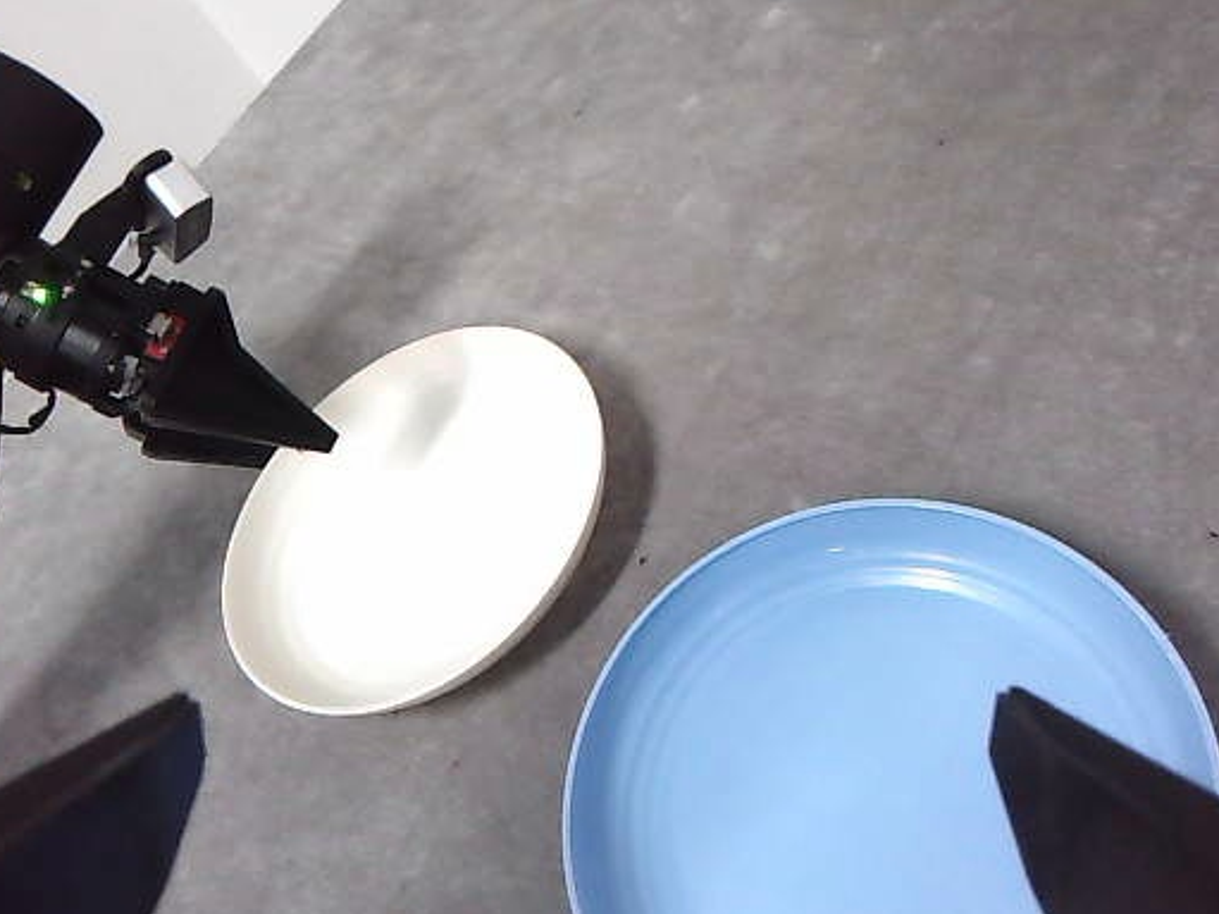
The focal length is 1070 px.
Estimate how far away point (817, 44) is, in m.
0.58
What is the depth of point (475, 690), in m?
0.44
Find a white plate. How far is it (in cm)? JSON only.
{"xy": [399, 554], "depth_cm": 49.6}
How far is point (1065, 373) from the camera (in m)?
0.40
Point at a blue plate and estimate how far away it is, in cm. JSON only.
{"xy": [797, 869], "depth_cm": 34.1}
